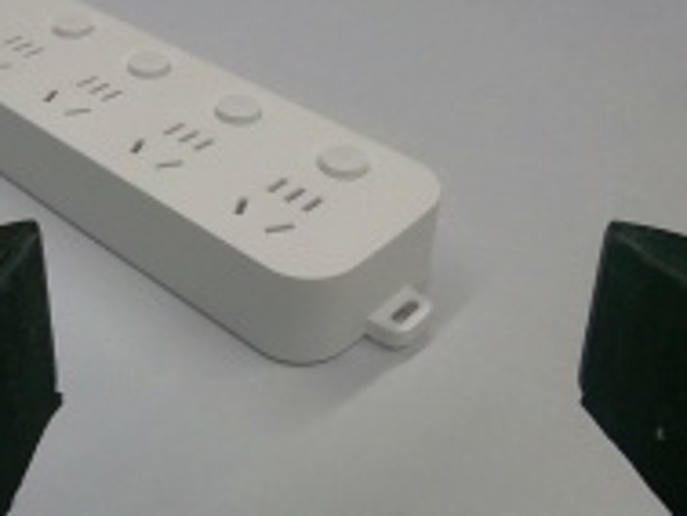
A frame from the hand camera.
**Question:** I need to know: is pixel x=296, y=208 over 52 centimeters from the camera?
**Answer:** no

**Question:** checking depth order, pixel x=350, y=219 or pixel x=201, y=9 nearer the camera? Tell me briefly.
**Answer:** Measured from the camera, the closer of pixel x=350, y=219 and pixel x=201, y=9 is pixel x=350, y=219.

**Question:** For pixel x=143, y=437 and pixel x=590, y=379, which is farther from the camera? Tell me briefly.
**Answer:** Ranking pixel x=143, y=437 and pixel x=590, y=379 by depth, the farther comes out as pixel x=143, y=437.

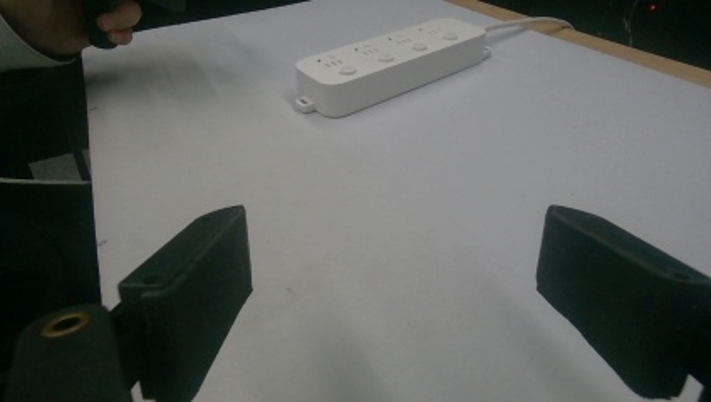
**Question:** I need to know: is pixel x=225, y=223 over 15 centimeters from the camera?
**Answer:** no

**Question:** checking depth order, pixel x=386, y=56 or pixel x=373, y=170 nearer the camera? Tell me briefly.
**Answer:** Measured from the camera, the closer of pixel x=386, y=56 and pixel x=373, y=170 is pixel x=373, y=170.

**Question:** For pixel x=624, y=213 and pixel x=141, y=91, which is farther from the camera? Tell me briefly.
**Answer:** Ranking pixel x=624, y=213 and pixel x=141, y=91 by depth, the farther comes out as pixel x=141, y=91.

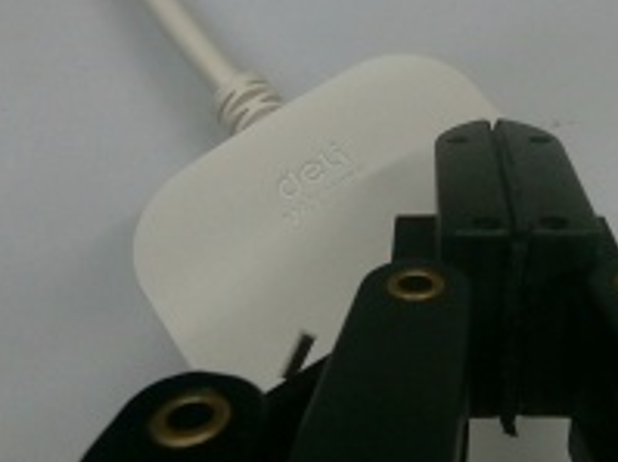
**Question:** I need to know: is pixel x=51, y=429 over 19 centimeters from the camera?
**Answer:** no

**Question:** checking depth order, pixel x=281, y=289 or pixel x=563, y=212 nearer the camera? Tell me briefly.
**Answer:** Measured from the camera, the closer of pixel x=281, y=289 and pixel x=563, y=212 is pixel x=563, y=212.

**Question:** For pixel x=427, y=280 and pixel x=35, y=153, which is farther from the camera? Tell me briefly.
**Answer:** Ranking pixel x=427, y=280 and pixel x=35, y=153 by depth, the farther comes out as pixel x=35, y=153.

